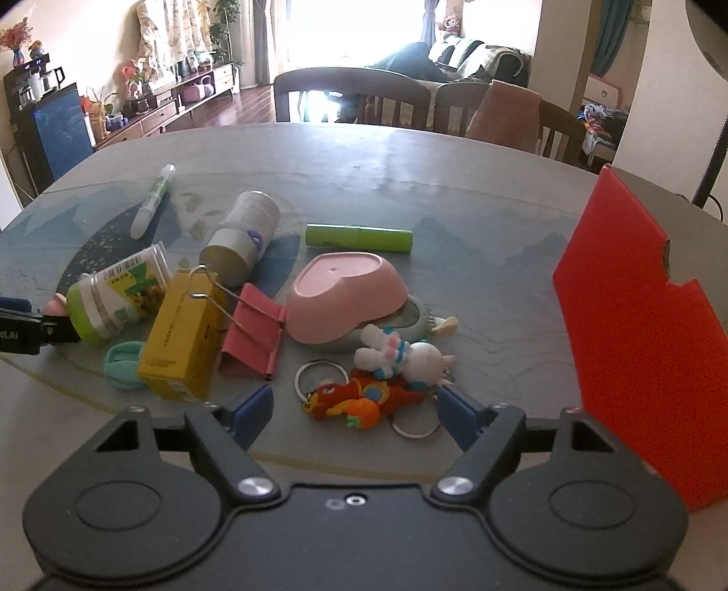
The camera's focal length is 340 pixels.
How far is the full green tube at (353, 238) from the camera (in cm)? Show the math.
Physical span ≈ 7.8 cm
Edges: (305, 235), (412, 242)
Span in the image = sqrt((412 - 305)^2 + (242 - 235)^2) = 107 px
Distance = focal length * physical span / span in the image = 340 * 7.8 / 107 = 24.8 cm
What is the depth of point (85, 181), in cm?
36.1
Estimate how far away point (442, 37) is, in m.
3.045
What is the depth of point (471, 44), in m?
1.880
